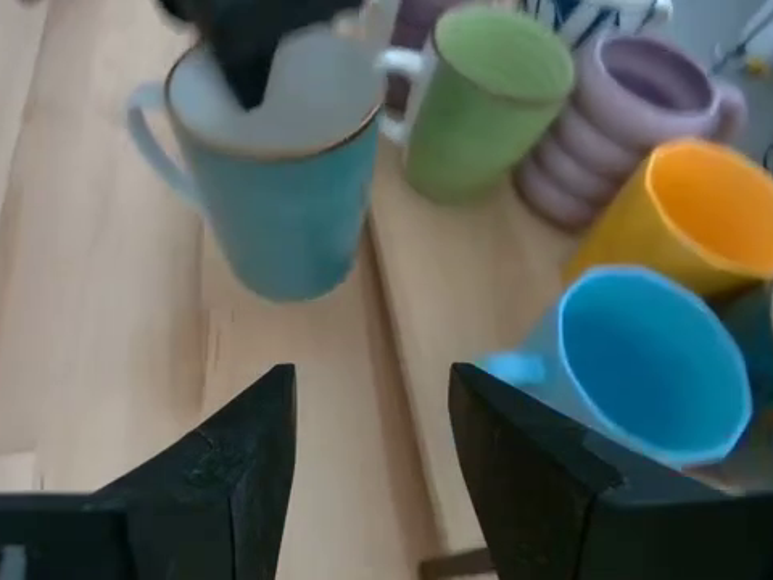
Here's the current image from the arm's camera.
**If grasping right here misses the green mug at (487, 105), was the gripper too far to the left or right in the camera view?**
Left.

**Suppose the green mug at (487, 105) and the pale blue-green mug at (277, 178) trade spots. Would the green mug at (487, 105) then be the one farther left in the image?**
Yes.

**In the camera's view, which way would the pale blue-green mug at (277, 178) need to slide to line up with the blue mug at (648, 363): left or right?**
Right.

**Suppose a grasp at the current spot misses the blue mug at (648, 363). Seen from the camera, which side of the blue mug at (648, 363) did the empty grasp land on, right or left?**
Left.

